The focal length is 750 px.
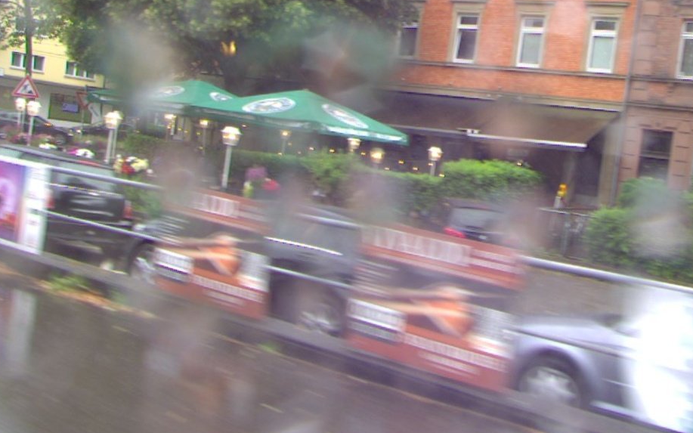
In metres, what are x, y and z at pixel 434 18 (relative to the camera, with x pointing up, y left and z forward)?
(7.67, -3.53, 29.50)

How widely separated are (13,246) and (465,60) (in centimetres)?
2345

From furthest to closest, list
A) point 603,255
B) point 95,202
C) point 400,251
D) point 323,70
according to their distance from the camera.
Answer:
point 323,70 > point 603,255 > point 95,202 > point 400,251

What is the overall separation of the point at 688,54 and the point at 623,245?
999 cm

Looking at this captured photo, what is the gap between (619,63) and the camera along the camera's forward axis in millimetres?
24881

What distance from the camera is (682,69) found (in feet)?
78.2

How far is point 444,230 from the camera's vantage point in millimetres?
14185

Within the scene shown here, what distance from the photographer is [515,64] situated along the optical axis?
2732cm

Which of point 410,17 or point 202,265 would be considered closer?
point 202,265

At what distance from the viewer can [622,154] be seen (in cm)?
2482

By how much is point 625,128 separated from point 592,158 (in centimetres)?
195

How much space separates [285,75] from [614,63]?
15.3 m

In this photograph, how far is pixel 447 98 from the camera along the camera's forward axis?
28.8m

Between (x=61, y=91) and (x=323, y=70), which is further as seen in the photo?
(x=61, y=91)

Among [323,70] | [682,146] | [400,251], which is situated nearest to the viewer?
[400,251]

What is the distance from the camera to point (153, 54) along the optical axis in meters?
24.0

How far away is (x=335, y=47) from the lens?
1020 inches

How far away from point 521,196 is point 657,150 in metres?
7.90

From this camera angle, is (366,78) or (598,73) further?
(366,78)

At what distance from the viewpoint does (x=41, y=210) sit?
7.37 m

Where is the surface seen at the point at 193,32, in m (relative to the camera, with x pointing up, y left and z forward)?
(5.27, 4.45, 22.76)

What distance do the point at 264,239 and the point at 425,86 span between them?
24.9 metres

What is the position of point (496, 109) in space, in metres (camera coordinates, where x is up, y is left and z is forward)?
(3.73, -5.46, 26.56)
